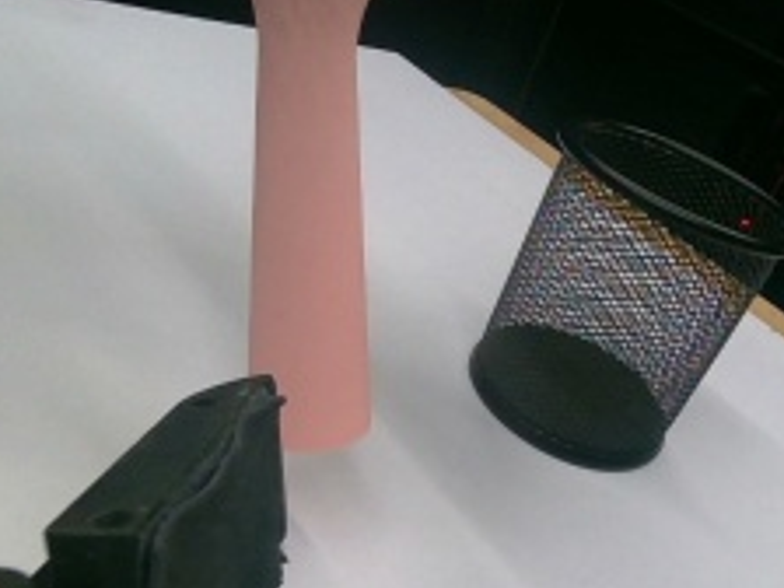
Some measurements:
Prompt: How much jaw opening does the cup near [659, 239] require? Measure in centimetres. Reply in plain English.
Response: The width across the cup near [659, 239] works out to 7.7 centimetres.

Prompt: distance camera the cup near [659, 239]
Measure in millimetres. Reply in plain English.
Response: From where the picture was taken, the cup near [659, 239] is about 227 millimetres away.

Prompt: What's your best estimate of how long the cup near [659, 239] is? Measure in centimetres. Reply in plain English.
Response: End to end, the cup near [659, 239] spans about 12.7 centimetres.

